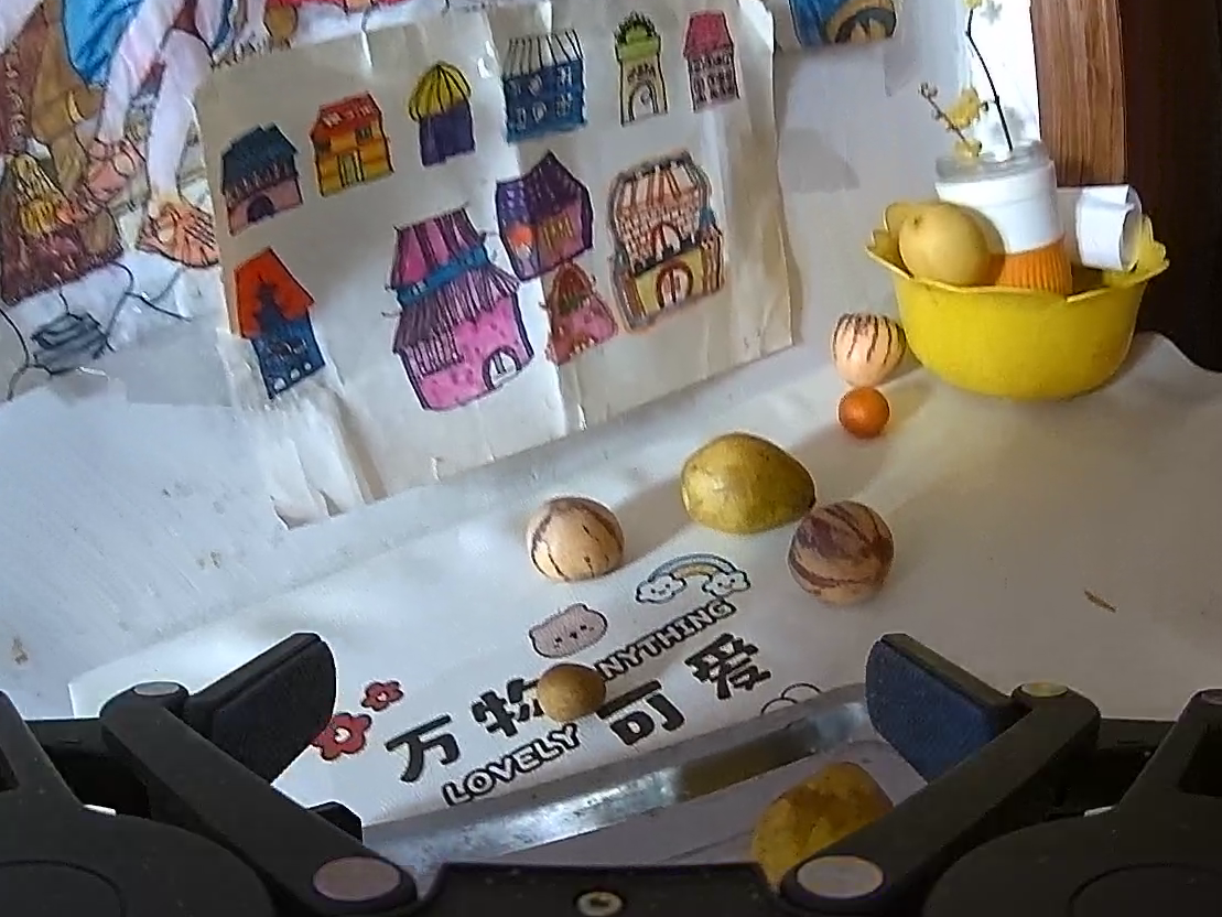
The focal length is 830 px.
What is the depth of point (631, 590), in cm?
43.1
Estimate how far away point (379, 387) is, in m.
0.463
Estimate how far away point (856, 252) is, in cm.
59.0
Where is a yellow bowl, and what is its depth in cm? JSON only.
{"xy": [1009, 343], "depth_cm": 45.8}
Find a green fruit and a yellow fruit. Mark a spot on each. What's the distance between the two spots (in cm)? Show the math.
Green fruit: at (741, 482), depth ≈ 42.5 cm
Yellow fruit: at (942, 243), depth ≈ 44.4 cm
Offset in the image plane ≈ 18.7 cm
Depth offset = 44.4 − 42.5 = 1.9 cm
Distance = √(offset in the image plane² + depth offset²) = √(18.7² + 1.9²) = 18.8 cm
